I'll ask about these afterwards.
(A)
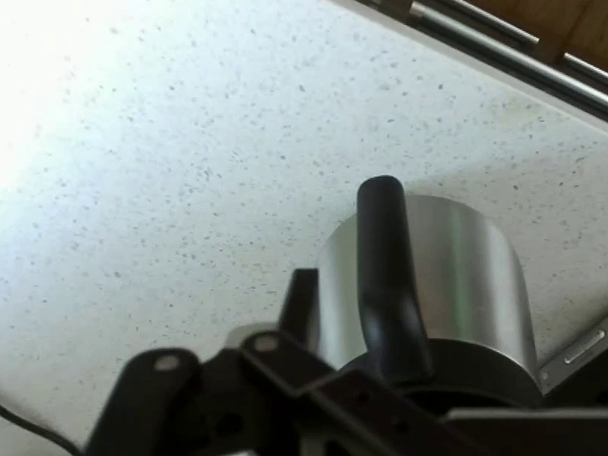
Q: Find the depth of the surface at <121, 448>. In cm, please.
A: 8.9
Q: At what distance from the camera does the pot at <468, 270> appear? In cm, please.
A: 32.1
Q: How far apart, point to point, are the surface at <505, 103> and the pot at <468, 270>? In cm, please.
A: 11.1
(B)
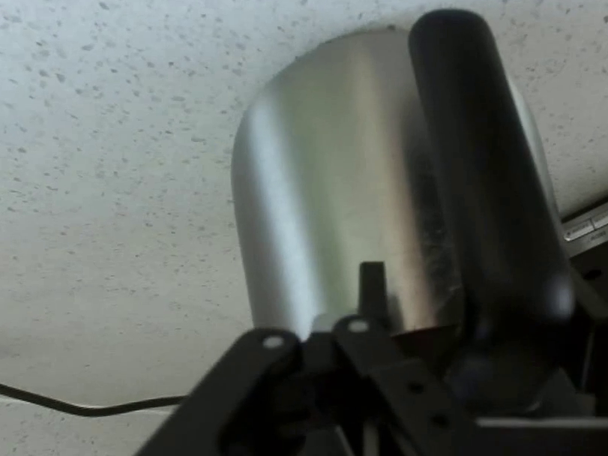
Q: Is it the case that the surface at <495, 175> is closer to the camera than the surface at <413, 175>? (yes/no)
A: Yes.
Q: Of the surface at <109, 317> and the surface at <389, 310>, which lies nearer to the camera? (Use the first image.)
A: surface at <389, 310>
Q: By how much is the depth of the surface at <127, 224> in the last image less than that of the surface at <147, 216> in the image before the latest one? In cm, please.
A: 7.9
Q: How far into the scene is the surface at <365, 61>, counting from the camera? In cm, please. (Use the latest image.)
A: 22.2
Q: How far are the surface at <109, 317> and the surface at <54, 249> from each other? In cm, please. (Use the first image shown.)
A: 7.2
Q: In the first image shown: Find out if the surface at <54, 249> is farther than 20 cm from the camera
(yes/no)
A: Yes.
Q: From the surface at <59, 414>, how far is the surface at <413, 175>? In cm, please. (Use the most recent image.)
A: 50.2
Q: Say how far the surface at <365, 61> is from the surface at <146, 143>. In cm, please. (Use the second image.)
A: 12.5
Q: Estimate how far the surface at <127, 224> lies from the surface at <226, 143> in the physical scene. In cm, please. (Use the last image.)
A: 9.2
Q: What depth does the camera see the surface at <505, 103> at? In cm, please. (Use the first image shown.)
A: 34.1
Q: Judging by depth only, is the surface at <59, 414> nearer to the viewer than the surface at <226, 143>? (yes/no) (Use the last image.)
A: No.
